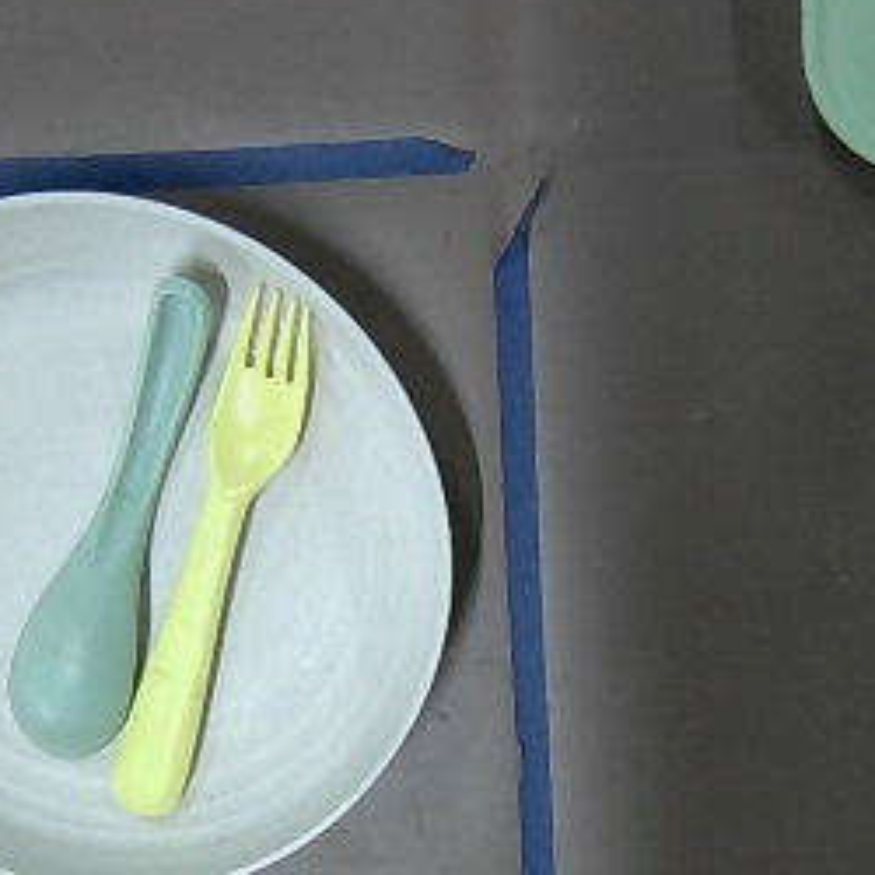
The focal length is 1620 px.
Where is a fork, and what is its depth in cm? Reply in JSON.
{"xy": [257, 418], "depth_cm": 46.2}
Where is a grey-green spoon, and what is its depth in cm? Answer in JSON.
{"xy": [71, 680], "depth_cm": 48.3}
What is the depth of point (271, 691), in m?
0.49
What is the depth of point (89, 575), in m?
0.48
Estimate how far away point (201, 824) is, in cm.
50.3
